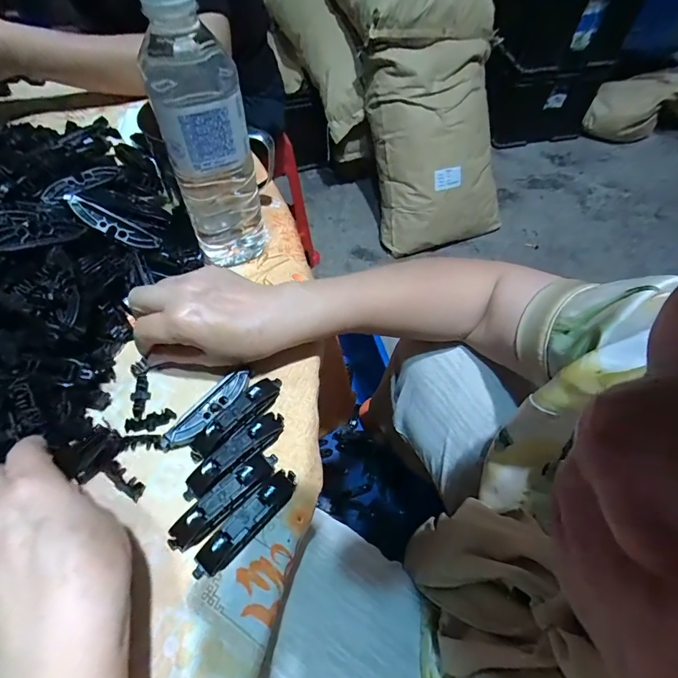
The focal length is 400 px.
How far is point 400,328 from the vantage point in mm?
348

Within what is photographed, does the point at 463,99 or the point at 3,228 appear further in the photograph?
the point at 463,99

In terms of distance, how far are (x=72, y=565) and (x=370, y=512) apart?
915 millimetres

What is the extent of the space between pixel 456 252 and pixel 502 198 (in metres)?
0.463

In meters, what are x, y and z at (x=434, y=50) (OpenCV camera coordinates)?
(0.305, -0.920, 1.291)

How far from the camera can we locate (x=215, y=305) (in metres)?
0.280

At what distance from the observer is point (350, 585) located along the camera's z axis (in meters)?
0.314

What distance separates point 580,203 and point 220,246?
5.960ft

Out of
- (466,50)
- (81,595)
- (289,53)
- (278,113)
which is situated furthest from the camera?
(289,53)

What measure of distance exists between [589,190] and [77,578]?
210.8 cm

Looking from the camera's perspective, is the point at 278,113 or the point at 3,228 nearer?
the point at 3,228

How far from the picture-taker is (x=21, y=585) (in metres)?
0.173

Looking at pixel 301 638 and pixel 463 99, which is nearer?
pixel 301 638

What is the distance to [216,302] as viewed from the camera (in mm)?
281

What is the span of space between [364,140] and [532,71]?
2.549 feet

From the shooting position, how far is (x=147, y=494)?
0.277 metres

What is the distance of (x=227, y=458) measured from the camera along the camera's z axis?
0.276 metres

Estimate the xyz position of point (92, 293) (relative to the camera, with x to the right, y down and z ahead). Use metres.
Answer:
(-0.193, -0.036, 0.317)

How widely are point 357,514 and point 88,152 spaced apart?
3.043 feet

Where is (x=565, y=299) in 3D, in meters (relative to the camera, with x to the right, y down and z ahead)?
(0.170, -0.030, 0.304)

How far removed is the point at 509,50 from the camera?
1468 mm

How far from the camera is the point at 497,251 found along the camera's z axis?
1.576m

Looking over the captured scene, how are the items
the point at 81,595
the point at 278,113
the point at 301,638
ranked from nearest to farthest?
the point at 81,595 < the point at 301,638 < the point at 278,113
